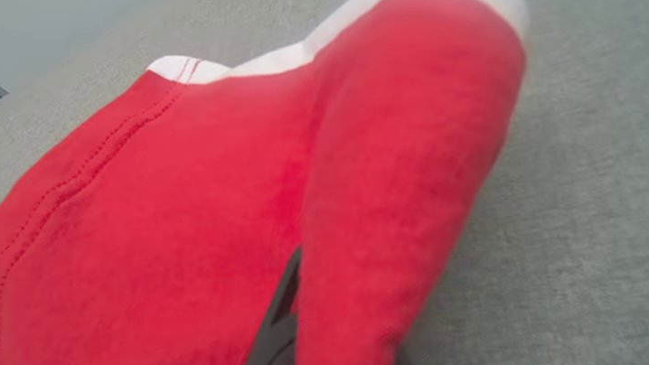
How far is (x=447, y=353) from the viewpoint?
12.2 centimetres

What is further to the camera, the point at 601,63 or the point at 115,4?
the point at 115,4

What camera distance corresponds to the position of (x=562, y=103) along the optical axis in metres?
0.14

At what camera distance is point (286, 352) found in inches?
2.79

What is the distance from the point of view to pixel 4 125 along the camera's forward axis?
398mm

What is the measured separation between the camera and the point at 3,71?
830mm

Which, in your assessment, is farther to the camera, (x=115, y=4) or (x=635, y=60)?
(x=115, y=4)

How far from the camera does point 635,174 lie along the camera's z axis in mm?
122

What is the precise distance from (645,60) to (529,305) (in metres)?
0.09

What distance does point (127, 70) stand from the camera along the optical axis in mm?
321

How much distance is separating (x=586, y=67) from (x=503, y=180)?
48mm

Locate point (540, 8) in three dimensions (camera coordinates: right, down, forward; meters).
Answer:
(0.081, -0.065, 0.167)

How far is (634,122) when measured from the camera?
0.13 m

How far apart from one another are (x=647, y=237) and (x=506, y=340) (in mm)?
45

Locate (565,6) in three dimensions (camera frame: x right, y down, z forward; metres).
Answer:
(0.088, -0.064, 0.162)

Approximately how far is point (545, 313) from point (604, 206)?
34 mm

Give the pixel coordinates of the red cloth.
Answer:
(150, 261)

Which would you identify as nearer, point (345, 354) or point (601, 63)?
point (345, 354)
